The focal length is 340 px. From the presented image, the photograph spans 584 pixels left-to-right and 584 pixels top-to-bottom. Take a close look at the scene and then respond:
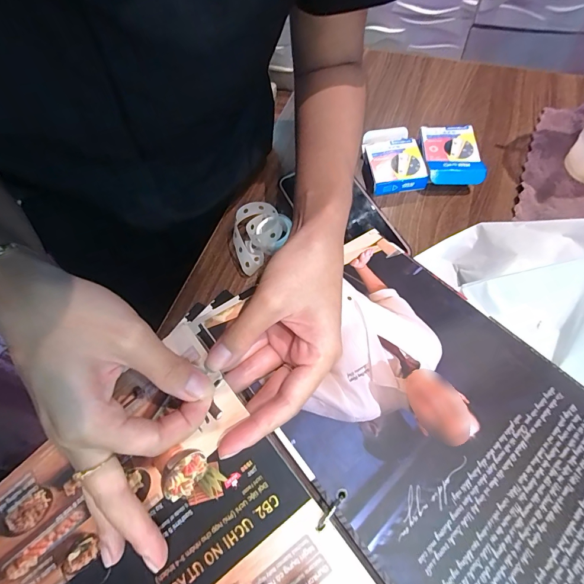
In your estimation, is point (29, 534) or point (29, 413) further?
point (29, 413)

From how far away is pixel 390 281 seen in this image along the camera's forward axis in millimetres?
300

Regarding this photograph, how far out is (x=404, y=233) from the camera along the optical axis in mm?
359

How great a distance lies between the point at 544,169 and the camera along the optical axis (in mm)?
374

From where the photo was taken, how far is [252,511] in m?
0.200

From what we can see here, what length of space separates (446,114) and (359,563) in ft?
1.563

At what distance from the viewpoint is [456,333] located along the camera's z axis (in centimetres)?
27.1

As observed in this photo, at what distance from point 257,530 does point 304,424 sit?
0.204ft

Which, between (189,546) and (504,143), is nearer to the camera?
(189,546)

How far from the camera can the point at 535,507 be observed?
0.202 meters

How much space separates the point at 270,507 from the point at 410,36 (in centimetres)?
182.2

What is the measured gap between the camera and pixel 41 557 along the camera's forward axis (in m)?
0.221

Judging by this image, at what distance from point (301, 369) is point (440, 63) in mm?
505

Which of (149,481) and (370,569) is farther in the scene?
(149,481)

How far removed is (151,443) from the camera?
185 millimetres

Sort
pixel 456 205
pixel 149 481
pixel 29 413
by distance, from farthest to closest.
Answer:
pixel 29 413 → pixel 456 205 → pixel 149 481

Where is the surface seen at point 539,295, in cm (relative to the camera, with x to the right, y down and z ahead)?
(19.8, 0.3, 26.9)

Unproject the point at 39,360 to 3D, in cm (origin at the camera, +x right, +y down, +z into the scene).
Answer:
(-11.7, 3.2, 16.4)

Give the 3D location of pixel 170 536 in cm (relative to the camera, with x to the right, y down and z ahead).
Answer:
(-7.1, 14.4, 20.7)

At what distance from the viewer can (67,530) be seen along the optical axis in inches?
8.74

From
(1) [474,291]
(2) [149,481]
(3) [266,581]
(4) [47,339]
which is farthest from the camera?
(1) [474,291]

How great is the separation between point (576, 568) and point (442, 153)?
363 millimetres

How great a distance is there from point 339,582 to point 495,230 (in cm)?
30.6
